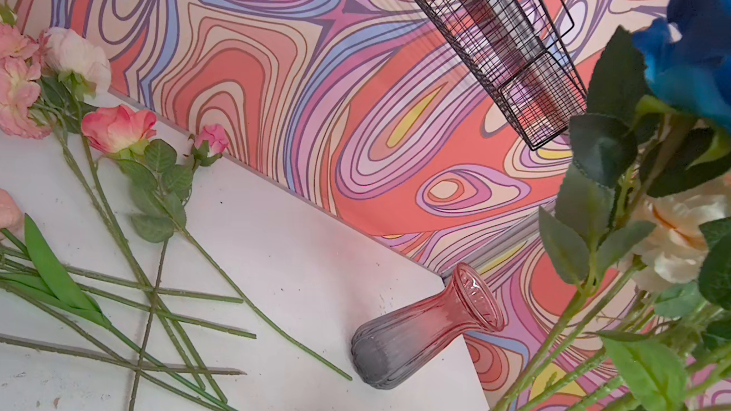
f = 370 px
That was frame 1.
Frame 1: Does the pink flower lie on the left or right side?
left
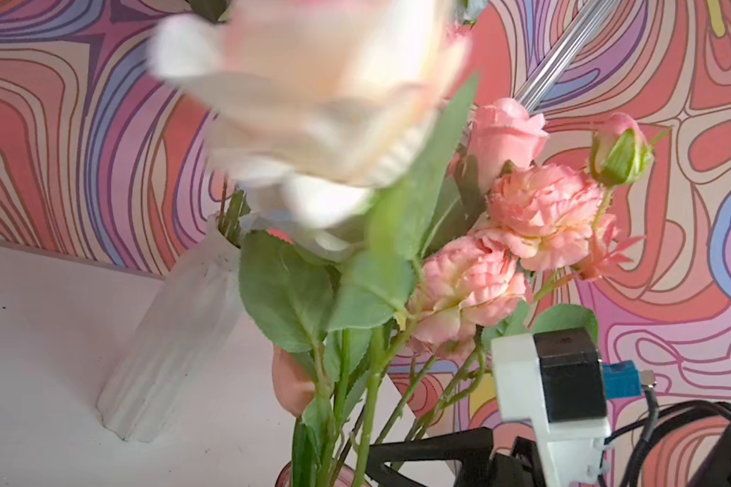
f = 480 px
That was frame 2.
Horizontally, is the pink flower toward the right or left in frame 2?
right
